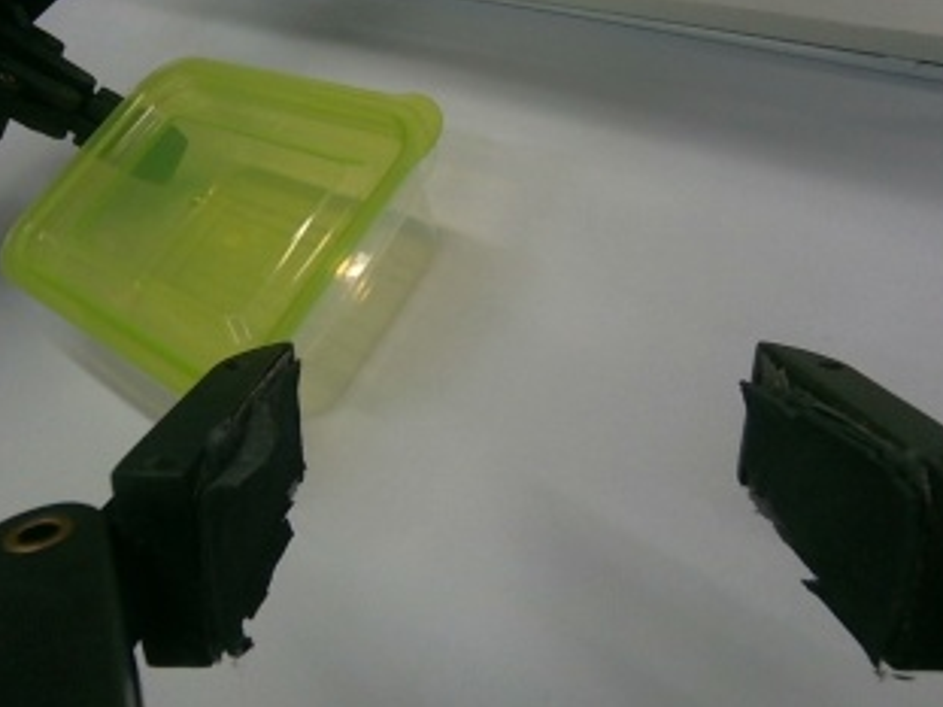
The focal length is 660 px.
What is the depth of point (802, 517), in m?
0.086
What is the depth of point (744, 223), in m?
0.202
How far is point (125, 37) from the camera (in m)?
0.398
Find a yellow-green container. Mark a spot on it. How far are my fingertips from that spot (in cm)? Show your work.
Where the fingertips would meet: pixel (518, 387), depth: about 11.2 cm
Yellow-green container: pixel (228, 235), depth: about 22.1 cm
Ahead = object depth - fingertip depth = 22.1 - 11.2 = 10.9 cm
Right of the fingertips: about -8.8 cm
Down from the fingertips: about -4.4 cm
Total distance = sqrt(ahead^2 + right^2 + down^2) = sqrt(10.9^2 + (-8.8)^2 + (-4.4)^2) = 14.7 cm
